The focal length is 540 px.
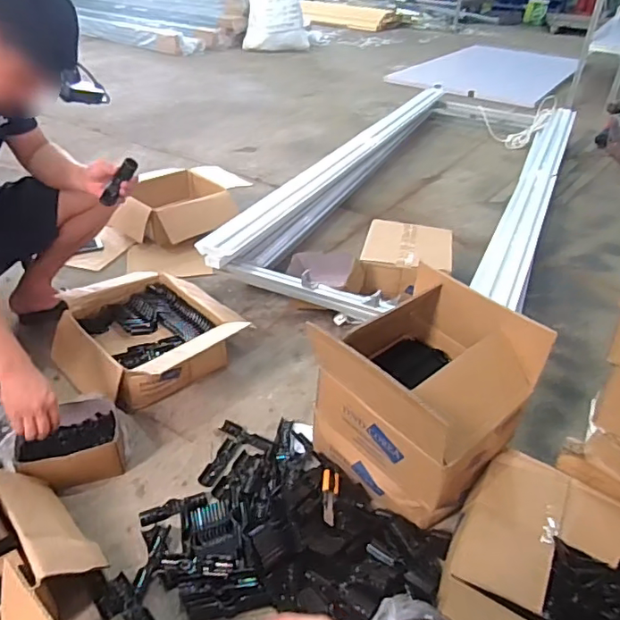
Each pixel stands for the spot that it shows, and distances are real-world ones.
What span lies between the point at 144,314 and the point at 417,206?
4.578ft

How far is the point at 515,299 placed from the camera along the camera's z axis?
1.39 meters

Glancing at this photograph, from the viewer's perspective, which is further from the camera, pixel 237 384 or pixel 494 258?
pixel 494 258

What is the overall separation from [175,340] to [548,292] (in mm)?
1350

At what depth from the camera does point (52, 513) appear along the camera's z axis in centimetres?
94.3

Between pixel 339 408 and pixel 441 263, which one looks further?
pixel 441 263

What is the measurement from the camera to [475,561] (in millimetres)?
897

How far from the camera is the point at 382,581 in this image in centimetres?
89.0

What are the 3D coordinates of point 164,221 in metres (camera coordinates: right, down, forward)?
(-0.498, -0.305, 1.842)

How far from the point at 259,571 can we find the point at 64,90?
3.162ft

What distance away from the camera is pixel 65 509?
38.96 inches

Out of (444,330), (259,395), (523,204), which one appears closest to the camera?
(444,330)

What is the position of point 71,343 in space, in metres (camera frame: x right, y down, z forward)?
(-0.585, 0.082, 1.314)

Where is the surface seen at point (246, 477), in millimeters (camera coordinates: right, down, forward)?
(-131, 344, 1101)

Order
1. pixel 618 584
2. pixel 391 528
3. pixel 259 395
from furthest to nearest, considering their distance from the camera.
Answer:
pixel 259 395
pixel 391 528
pixel 618 584

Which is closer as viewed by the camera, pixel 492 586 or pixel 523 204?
pixel 492 586

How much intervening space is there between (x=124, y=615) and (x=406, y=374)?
0.67m

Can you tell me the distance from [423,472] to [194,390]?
64.2 cm

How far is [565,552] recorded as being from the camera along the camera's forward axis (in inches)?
34.36

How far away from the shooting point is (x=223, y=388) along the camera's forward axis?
4.408 feet

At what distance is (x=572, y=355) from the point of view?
151.8 cm

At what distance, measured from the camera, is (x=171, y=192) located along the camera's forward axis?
212.1cm

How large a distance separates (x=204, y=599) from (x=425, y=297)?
2.285 ft
